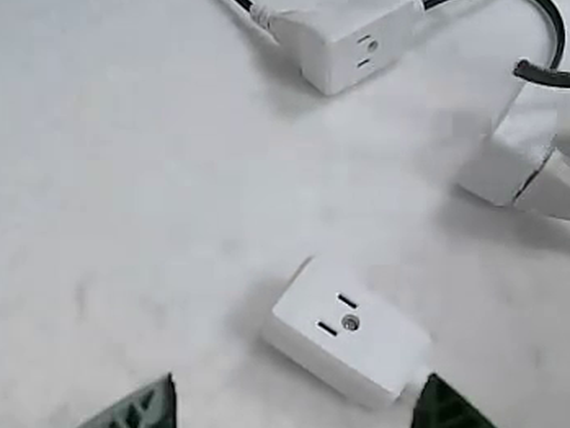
is the spot at (23,54) more distant from the lens than the outlet socket at (348,332)
(Y/N) -> Y
How long would a straight line from the outlet socket at (348,332) to the spot at (374,56) be? -> approx. 12.0cm
How far away does the spot at (191,178) sit from the point where this was shot? -> approx. 26.5cm
What distance is the spot at (304,36) from the camera at? -> approx. 28.2cm
Depth of the spot at (374,56) from the viewer? -> approx. 29.1cm
Taking depth into account, what's the distance between the spot at (342,278) and the spot at (188,151)? -> approx. 8.1cm
How much more distant than the spot at (342,278) is the spot at (312,144)? -> approx. 5.0cm
